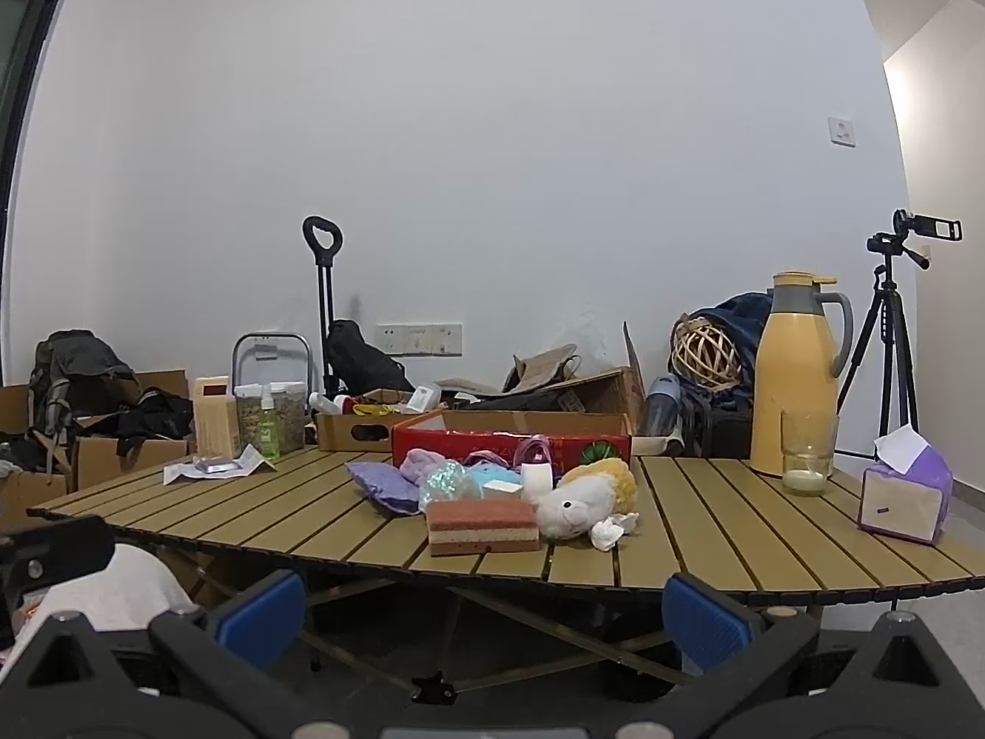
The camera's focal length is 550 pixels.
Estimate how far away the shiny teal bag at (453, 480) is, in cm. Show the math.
Actual size: about 5.6 cm
Opposite edges: (419, 488), (473, 477)
Size in pixels = sqrt((473 - 419)^2 + (488 - 477)^2) = 55 px
Distance from the camera = focal length * actual size / size in pixels = 550 * 5.6 / 55 = 56.0 cm
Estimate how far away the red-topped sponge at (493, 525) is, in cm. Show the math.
Actual size: about 9.7 cm
Opposite edges: (428, 529), (536, 523)
Size in pixels = sqrt((536 - 428)^2 + (529 - 523)^2) = 108 px
Distance from the camera = focal length * actual size / size in pixels = 550 * 9.7 / 108 = 49.4 cm
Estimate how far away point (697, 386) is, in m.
1.245
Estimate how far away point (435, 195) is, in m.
1.439
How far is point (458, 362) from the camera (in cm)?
151.2
